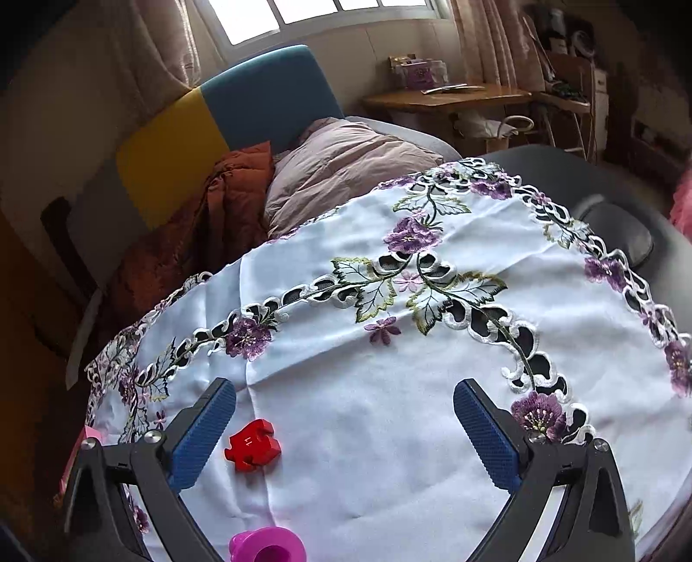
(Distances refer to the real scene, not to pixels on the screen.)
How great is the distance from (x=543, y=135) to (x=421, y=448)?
152.2 centimetres

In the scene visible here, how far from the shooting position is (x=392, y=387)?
0.197m

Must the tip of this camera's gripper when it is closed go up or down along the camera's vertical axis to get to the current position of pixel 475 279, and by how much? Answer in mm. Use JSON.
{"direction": "up", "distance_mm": 58}

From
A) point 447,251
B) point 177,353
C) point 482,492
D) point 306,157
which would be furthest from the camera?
point 306,157

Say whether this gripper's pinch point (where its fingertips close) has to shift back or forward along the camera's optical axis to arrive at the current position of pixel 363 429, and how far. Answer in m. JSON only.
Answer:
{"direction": "forward", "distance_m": 0.054}

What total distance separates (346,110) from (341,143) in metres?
0.691

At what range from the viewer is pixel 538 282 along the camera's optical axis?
0.666ft

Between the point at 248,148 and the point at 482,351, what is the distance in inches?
27.43

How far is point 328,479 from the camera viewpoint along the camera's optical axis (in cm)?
16.4

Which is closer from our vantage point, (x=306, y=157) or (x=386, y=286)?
(x=386, y=286)

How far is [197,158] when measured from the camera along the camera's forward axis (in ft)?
2.163

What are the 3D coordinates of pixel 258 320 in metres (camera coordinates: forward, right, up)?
(0.285, -0.095, -0.020)

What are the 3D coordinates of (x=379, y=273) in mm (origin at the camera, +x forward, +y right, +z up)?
(274, 37, 30)

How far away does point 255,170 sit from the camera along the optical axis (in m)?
0.547

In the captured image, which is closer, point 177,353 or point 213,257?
point 177,353

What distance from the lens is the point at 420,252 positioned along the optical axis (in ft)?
0.896

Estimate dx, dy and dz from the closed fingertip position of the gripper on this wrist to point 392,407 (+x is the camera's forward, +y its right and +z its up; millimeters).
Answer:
(58, 36, -43)

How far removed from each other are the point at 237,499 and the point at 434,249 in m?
0.308

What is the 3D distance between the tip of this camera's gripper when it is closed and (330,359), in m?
0.100

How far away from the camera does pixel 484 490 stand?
12.4 centimetres

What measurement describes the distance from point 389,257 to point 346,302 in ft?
0.230

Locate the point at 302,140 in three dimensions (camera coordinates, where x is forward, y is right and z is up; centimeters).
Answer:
(70.6, -13.0, 50.2)

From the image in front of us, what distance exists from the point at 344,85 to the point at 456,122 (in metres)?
0.521

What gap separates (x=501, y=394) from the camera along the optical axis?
6.41 inches

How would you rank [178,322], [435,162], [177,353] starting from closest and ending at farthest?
[177,353] → [178,322] → [435,162]

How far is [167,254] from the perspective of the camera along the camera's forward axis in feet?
1.908

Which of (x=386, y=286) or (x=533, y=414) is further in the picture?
(x=386, y=286)
